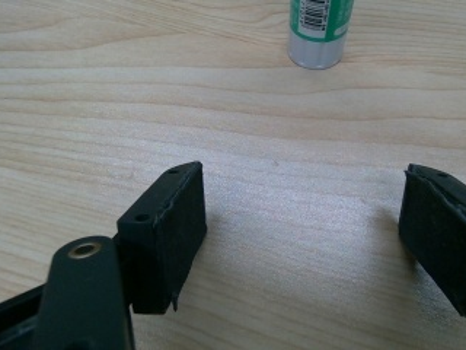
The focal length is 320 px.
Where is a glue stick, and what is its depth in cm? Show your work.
Pixel: (319, 16)
Opposite edges: (290, 34), (345, 34)
Size in pixels = 345 − 290 = 55 px
Physical size ≈ 2.2 cm
Depth = focal length × physical size / size in pixels = 320 × 2.2 / 55 = 12.8 cm
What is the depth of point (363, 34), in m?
0.152
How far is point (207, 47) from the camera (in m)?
0.147
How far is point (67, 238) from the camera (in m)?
0.103
